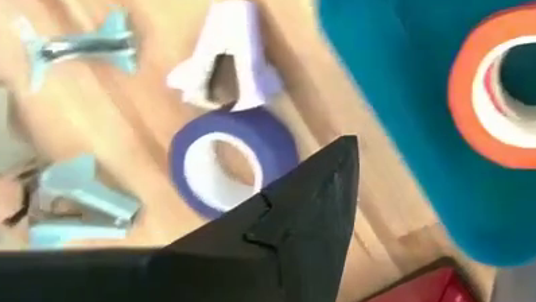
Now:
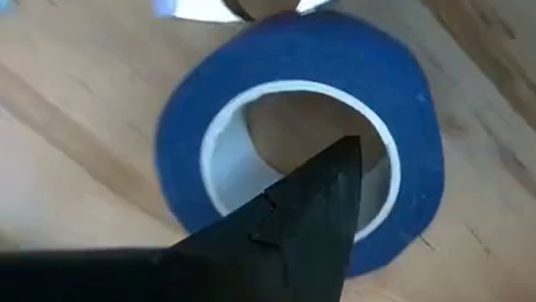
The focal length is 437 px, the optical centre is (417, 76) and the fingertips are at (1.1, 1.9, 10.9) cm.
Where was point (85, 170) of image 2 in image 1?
[144, 147]
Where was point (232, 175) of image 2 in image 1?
[196, 167]
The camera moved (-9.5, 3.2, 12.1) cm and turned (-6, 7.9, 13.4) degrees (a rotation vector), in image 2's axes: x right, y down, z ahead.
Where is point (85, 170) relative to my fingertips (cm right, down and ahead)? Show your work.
In image 1: (144, 147)
Lens distortion: small, but there's too little parallax to triangulate reliably
Depth ≈ 11.7 cm
Right of the camera = (x − centre x) × depth / focal length = (85 − 417) × 11.7 / 437 = -8.9 cm
Down from the camera = (y − centre y) × depth / focal length = (170 − 76) × 11.7 / 437 = 2.5 cm
From the fingertips = (right, down, depth) − fingertips = (-8.9, 2.5, 11.7) − (1.1, 1.9, 10.9) = (-10.0, 0.6, 0.8) cm
Between the fingers? no
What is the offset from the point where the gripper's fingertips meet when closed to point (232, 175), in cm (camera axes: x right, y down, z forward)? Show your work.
In image 1: (196, 167)
Lens distortion: small
Corrected for the turn = (196, 167) rotated by (6, -7.9, -13.4) degrees = (145, 184)
Parallax in x = 145 − 232 = -87 px
Pixels from centre = 145 − 417 = -272 px
Depth = (focal length × move right − pixels from centre × move ahead) / parallax = (437 × (-9.5) − (-272) × 12.1) / (-87) = (-4151.5 − (-3291.2)) / (-87) = -860.3 / (-87) = 9.9 cm
Right of the camera = (x − centre x) × depth / focal length = (232 − 417) × 9.9 / 437 = -4.2 cm
Down from the camera = (y − centre y) × depth / focal length = (175 − 76) × 9.9 / 437 = 2.2 cm
From the fingertips = (right, down, depth) − fingertips = (-4.2, 2.2, 9.9) − (1.1, 1.9, 10.9) = (-5.3, 0.3, -1.0) cm
Between the fingers? no
